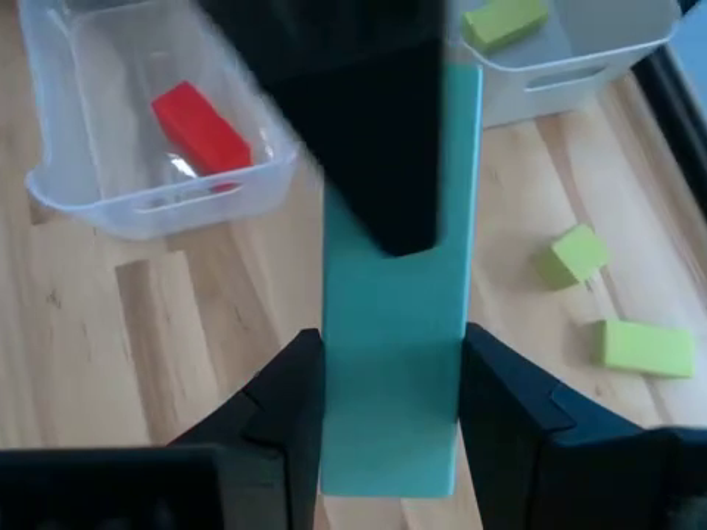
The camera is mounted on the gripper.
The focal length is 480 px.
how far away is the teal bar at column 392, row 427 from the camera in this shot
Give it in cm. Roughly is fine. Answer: 10 centimetres
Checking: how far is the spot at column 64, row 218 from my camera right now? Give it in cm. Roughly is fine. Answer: 30 centimetres
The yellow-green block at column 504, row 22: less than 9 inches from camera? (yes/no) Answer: no
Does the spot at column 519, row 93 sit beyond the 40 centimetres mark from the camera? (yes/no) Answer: no
